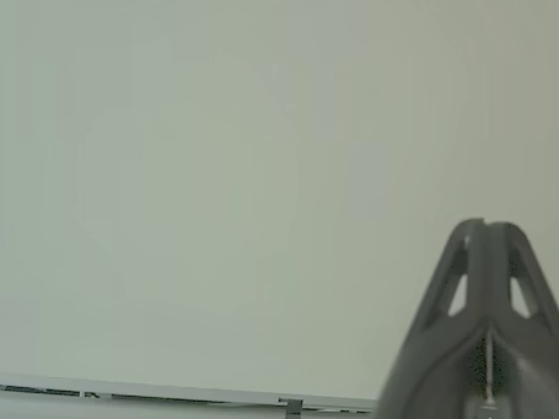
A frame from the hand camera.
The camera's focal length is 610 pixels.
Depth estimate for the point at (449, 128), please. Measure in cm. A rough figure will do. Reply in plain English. I'd say 65 cm.
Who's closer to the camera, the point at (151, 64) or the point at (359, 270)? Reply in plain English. That's the point at (151, 64).
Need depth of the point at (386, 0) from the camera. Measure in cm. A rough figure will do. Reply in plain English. The camera is 58 cm from the point at (386, 0).
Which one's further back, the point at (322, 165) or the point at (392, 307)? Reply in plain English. The point at (392, 307) is further.
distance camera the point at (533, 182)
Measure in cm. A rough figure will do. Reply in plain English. Somewhere near 67 cm.
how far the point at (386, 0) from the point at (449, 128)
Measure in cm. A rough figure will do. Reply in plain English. About 16 cm.
